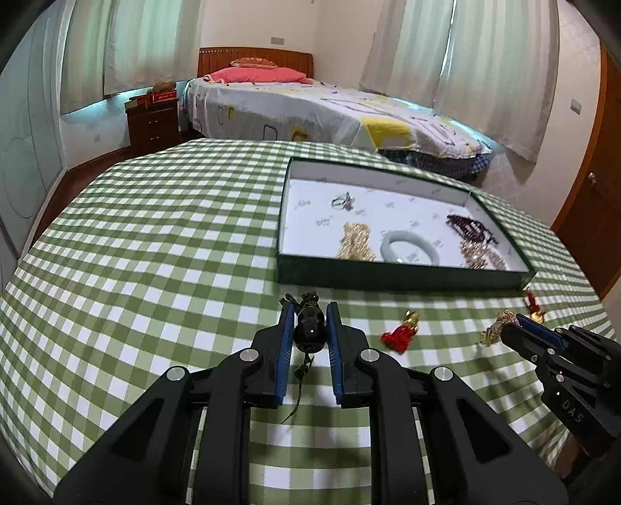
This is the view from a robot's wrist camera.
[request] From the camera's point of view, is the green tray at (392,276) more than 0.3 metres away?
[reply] No.
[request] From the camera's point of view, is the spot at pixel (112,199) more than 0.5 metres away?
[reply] No.
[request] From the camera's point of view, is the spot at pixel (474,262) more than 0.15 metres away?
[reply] Yes.
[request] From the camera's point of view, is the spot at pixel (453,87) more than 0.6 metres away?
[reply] Yes.
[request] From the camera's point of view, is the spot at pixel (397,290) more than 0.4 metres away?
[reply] No.
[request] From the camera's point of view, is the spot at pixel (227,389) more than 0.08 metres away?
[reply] No.
